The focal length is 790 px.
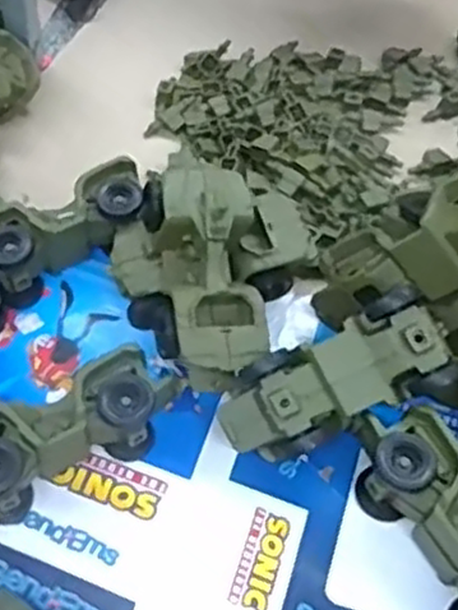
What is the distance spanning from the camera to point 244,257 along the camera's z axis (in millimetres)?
714

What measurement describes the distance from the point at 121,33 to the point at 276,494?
23.35 inches

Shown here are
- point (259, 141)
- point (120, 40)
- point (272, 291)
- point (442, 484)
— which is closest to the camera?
point (442, 484)

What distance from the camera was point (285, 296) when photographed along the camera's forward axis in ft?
2.508

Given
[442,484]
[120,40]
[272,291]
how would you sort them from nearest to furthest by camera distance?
[442,484] → [272,291] → [120,40]

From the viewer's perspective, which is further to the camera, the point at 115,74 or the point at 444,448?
the point at 115,74

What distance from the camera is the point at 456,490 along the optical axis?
0.608 m

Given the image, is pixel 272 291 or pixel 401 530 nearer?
pixel 401 530

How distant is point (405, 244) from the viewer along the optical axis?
0.666m

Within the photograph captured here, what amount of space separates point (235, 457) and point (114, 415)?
121mm

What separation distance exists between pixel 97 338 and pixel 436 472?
31.2cm

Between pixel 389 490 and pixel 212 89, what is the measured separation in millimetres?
481

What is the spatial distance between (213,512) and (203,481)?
0.087ft

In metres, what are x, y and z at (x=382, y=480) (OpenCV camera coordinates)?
(0.114, 0.133, 0.639)

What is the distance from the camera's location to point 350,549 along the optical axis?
650 millimetres

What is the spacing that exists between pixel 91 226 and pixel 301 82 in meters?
0.321

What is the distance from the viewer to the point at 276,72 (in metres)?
0.906

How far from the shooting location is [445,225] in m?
0.657

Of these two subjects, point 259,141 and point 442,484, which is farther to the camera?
point 259,141

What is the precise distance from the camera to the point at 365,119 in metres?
0.883

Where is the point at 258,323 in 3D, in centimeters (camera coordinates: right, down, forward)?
(2.2, 1.4, 65.9)

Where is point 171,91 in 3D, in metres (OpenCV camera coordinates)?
(-0.066, -0.245, 0.889)

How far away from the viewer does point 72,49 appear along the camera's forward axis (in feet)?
3.090
